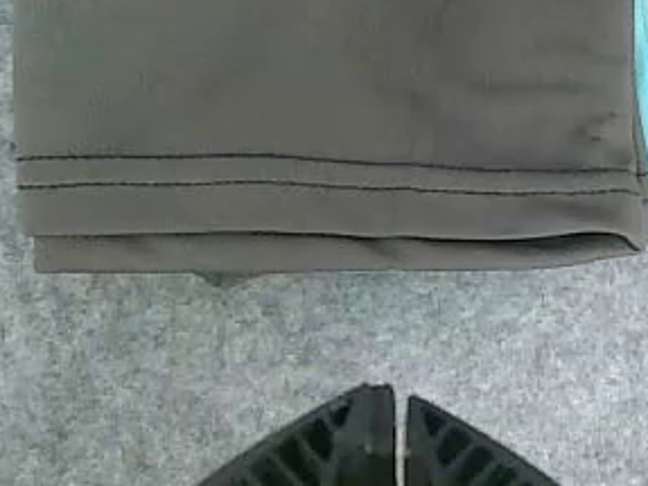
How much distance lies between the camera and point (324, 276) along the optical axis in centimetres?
28.6

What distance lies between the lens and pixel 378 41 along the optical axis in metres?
0.24

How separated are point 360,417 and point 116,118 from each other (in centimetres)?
13.0

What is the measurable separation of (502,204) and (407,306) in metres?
0.06

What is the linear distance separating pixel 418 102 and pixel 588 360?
0.340ft

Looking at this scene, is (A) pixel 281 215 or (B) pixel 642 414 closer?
(A) pixel 281 215

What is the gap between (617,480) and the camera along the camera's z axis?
303mm

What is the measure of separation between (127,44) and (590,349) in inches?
6.16

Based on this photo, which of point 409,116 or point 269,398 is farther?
point 269,398

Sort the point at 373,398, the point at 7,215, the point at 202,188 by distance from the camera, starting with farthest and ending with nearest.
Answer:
the point at 7,215
the point at 202,188
the point at 373,398

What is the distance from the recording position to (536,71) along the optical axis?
9.66 inches

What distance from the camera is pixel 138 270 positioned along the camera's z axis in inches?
9.62

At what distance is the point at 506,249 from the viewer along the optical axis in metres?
0.24

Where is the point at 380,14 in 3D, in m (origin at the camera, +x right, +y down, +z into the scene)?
(0.013, -0.054, 0.244)

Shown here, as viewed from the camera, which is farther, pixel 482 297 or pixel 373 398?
pixel 482 297

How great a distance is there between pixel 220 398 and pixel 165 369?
17 mm

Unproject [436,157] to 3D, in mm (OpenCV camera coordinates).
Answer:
(27, -21, 244)

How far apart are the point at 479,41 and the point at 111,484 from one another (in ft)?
0.50

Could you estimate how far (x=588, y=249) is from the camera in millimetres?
240

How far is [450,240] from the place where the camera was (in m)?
0.24

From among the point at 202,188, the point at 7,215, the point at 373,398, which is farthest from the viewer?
the point at 7,215

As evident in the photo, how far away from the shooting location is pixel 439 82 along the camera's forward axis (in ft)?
0.80

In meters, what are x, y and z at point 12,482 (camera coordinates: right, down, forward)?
(-0.081, 0.063, 0.283)
